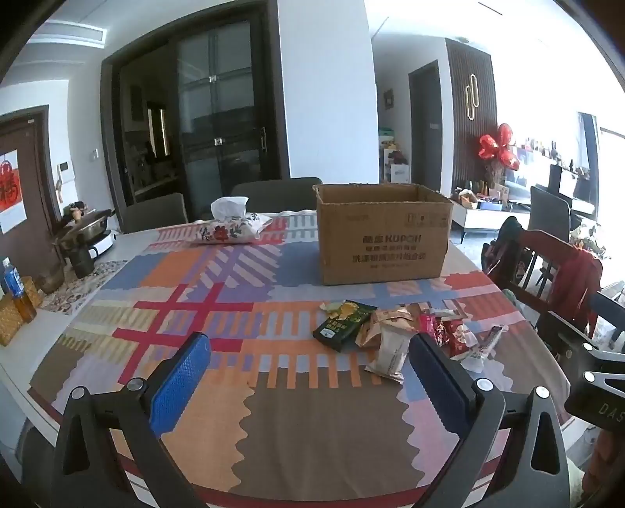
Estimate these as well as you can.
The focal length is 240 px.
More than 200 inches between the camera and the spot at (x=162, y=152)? no
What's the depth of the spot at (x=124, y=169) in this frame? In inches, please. 60
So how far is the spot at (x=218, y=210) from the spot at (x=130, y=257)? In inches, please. 14
